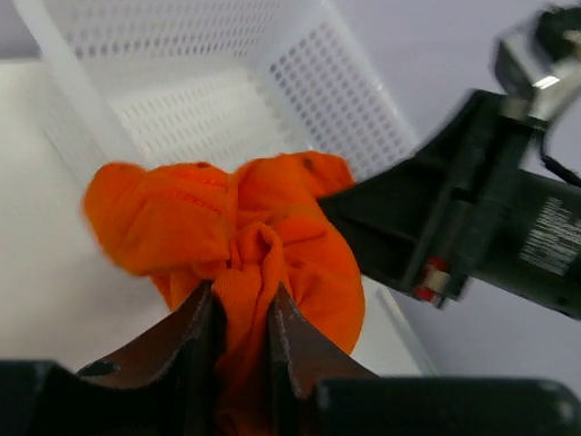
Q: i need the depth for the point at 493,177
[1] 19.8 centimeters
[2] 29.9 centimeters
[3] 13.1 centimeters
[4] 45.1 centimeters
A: 1
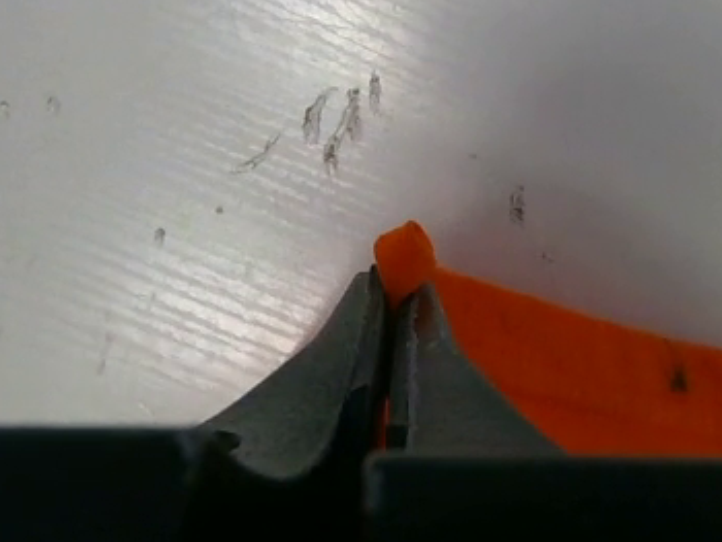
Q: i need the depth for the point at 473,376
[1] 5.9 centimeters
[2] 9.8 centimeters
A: 2
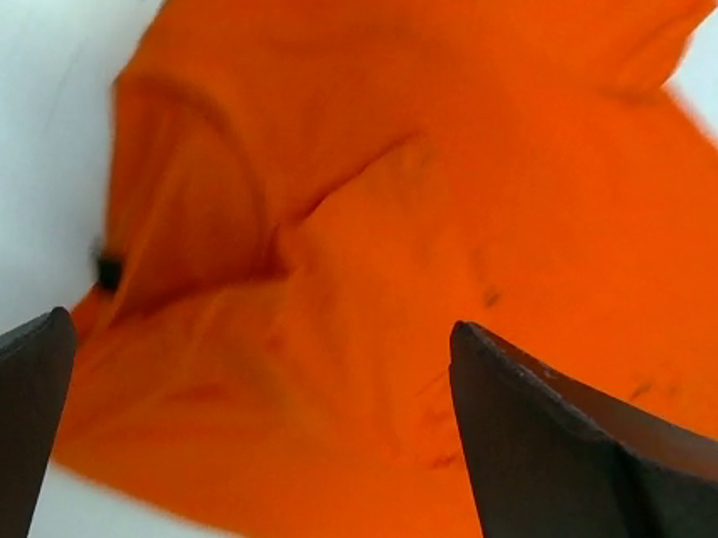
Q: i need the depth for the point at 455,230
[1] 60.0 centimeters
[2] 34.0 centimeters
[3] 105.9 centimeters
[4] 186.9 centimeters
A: 2
